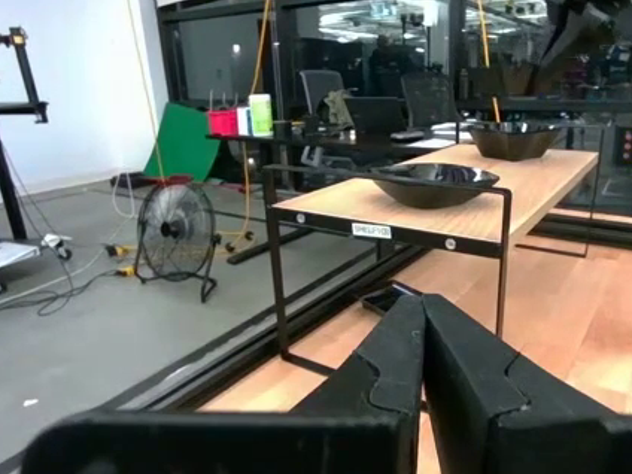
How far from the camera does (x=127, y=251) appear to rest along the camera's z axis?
3.69m

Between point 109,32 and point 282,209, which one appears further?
point 109,32

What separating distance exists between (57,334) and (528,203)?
8.778ft

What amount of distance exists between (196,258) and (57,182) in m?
2.31

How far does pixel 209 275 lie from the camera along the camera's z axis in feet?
10.38

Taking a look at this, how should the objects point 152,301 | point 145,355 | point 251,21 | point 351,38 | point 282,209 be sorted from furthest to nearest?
point 251,21
point 351,38
point 152,301
point 145,355
point 282,209

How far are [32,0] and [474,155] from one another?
4630 millimetres

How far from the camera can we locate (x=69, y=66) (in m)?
4.42

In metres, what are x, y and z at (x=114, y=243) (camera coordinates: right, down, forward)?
(-1.512, 0.050, 3.867)

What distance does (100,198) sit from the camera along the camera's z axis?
5.12m

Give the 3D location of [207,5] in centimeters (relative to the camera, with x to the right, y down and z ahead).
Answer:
(-96.9, -211.4, 451.5)

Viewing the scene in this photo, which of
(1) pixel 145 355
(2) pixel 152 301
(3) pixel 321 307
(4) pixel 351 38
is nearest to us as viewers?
(3) pixel 321 307

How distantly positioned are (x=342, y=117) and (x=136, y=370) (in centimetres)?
173.0

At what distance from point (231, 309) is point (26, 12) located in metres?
3.17

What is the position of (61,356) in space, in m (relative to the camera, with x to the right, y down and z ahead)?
(-1.148, 0.548, 2.353)

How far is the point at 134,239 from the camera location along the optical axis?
12.863 feet

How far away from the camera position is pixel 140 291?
299.7 centimetres

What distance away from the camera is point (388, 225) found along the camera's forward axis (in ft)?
1.12

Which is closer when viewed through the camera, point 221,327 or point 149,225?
point 221,327

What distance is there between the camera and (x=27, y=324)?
8.873 feet

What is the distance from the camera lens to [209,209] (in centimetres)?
288.4

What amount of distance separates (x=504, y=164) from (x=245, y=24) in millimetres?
4335

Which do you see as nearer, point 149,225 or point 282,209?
point 282,209
